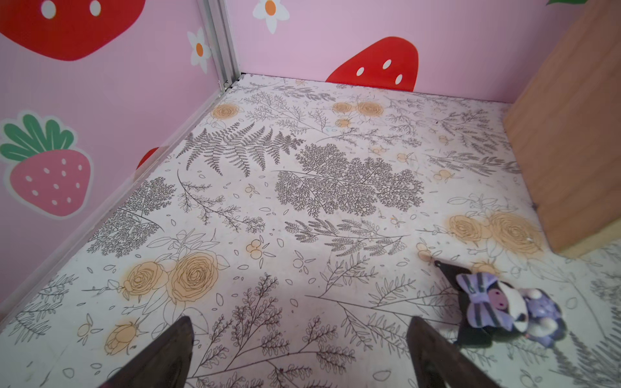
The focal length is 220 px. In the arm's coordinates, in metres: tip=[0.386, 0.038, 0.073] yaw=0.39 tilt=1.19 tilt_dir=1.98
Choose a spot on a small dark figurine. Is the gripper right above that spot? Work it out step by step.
Small dark figurine: at (503, 313)
Spot straight below the gripper: (303, 356)
Gap right in the picture ≈ 0.116 m
Gap up in the picture ≈ 0.013 m
Picture right, in the arm's axes = (cos(yaw), sin(yaw)) = (cos(0.39), sin(0.39)) = (0.925, 0.380)
Picture up, in the arm's axes = (-sin(yaw), cos(yaw)) = (-0.380, 0.925)
Move = gap right * picture right + gap up * picture up = 0.116 * (0.925, 0.380) + 0.013 * (-0.380, 0.925) = (0.102, 0.056) m
Target = tip + move = (0.386, 0.038) + (0.102, 0.056) = (0.488, 0.094) m
Distance to move = sqrt(0.102^2 + 0.056^2) = 0.116 m
Lined up (within 0.02 m)? 0.116 >= 0.02, so no
